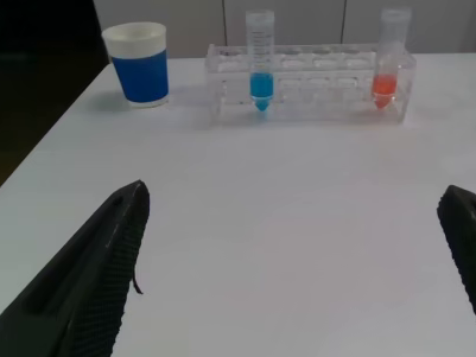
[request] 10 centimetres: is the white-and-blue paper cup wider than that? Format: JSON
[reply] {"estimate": false}
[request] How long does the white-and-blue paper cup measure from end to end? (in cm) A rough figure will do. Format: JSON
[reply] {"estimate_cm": 11}
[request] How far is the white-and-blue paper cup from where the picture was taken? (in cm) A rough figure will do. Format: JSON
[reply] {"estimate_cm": 45}
